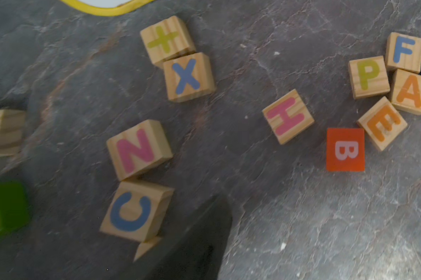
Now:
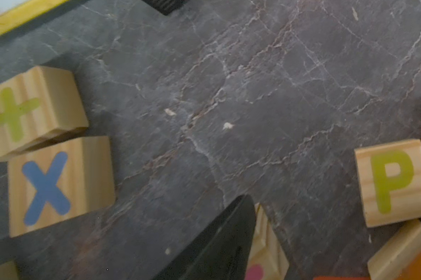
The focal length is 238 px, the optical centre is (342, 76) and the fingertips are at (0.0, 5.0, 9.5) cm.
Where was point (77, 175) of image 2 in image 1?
[202, 70]
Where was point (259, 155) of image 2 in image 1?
[295, 68]
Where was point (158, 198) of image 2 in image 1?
[239, 90]
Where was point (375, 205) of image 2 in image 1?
[360, 86]
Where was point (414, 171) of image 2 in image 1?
[379, 70]
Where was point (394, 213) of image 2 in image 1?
[369, 89]
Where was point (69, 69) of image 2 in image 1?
[183, 20]
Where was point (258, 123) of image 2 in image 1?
[294, 52]
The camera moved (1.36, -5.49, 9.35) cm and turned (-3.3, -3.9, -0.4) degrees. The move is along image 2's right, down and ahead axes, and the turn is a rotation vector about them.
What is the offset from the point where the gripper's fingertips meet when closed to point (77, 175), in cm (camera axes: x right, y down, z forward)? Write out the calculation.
Match in image 1: (202, 70)
Lens distortion: small
Corrected for the turn = (202, 70) rotated by (3.3, 3.9, 0.4) degrees = (223, 56)
Shift in x = 223 − 77 = 146 px
Pixels from centre = 223 − 342 = -119 px
Depth = (focal length × move right − pixels from centre × move ahead) / shift = (238 × 1.36 − (-119) × 9.35) / 146 = (323.68 − (-1112.65)) / 146 = 1436.33 / 146 = 9.8 cm
Right of the camera ≈ -11.0 cm
Down from the camera ≈ 3.8 cm
Offset = (right, down, depth) − fingertips = (-11.0, 3.8, 9.8) − (0.0, 5.0, 9.5) = (-11.0, -1.2, 0.3) cm
Would the fingertips close on that exact spot? no
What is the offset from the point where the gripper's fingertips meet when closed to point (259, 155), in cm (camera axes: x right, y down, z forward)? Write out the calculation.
Match in image 1: (295, 68)
Lens distortion: small
Corrected for the turn = (295, 68) rotated by (3.3, 3.9, 0.4) degrees = (312, 54)
Shift in y = 54 − 155 = -101 px
Pixels from centre = 54 − 76 = -22 px
Depth = (focal length × move down − pixels from centre × move ahead) / shift = (238 × (-5.49) − (-22) × 9.35) / (-101) = (-1306.62 − (-205.7)) / (-101) = -1100.92 / (-101) = 10.9 cm
Right of the camera ≈ -3.8 cm
Down from the camera ≈ 3.4 cm
Offset = (right, down, depth) − fingertips = (-3.8, 3.4, 10.9) − (0.0, 5.0, 9.5) = (-3.8, -1.6, 1.4) cm
Would the fingertips close on that exact spot? no
